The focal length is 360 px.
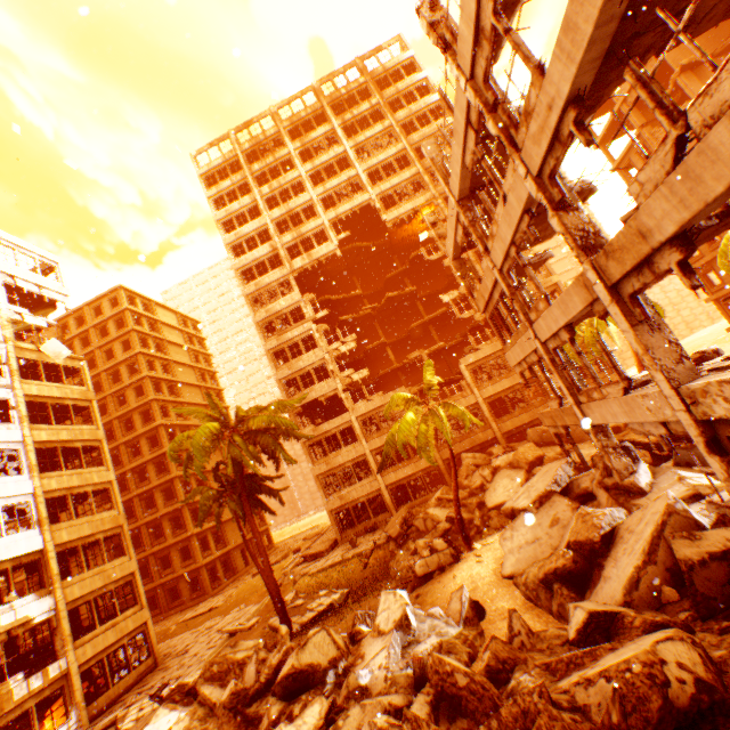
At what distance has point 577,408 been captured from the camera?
11.9 metres

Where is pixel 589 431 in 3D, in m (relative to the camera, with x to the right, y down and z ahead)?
(7.35, 2.19, 11.98)

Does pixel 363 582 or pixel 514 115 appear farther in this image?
pixel 363 582

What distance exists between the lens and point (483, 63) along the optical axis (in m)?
8.38

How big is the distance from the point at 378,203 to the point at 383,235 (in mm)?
7286

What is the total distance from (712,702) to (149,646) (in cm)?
2808

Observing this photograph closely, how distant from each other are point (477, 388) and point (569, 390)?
17.7 m

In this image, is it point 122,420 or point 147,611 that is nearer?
point 147,611

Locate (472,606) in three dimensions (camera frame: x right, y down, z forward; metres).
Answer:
(2.85, 6.38, 9.65)

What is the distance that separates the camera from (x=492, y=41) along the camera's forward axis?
7805mm

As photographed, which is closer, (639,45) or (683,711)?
(683,711)

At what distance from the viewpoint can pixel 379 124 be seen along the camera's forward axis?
35594 mm

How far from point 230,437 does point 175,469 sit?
83.6ft

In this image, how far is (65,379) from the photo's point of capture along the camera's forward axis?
25016mm

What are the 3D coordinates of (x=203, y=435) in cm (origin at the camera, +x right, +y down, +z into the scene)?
(-784, 341, 1773)

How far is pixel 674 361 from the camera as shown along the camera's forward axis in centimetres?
716

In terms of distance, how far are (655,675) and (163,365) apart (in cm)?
5227

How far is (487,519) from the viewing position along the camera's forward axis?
2041 cm

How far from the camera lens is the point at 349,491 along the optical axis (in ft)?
98.6

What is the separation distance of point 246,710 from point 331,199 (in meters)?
37.8

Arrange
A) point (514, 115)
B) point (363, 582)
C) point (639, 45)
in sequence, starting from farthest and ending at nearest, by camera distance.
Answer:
point (363, 582) > point (514, 115) > point (639, 45)

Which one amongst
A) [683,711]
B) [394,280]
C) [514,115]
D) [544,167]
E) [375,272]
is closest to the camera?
[683,711]

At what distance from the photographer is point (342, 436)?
44531mm
